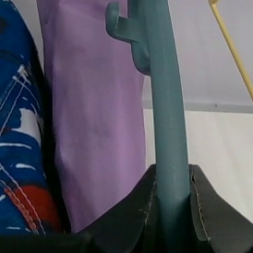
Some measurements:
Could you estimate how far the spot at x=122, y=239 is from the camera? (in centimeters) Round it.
8 cm
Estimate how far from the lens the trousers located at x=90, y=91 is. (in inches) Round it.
8 in
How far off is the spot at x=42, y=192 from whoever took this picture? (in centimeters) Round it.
19 cm
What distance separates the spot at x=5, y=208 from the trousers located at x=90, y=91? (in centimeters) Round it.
7 cm
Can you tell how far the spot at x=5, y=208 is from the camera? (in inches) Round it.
7 in
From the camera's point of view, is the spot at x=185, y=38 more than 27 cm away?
Yes
